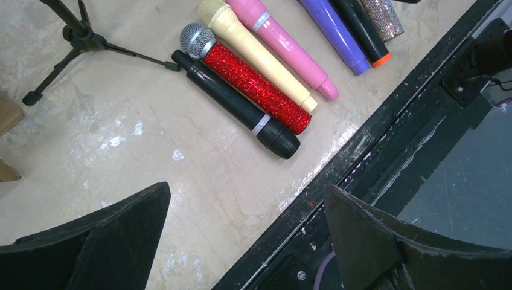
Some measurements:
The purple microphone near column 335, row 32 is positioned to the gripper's right.
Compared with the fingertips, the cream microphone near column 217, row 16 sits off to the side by 5.4 cm to the left.
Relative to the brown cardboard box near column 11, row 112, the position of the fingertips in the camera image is lower.
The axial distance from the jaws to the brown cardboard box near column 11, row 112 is 19.2 cm.
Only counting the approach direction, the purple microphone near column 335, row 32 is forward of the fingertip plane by 34.4 cm.
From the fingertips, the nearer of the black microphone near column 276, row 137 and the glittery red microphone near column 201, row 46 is the black microphone.
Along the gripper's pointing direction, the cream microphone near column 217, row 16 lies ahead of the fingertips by 31.4 cm.
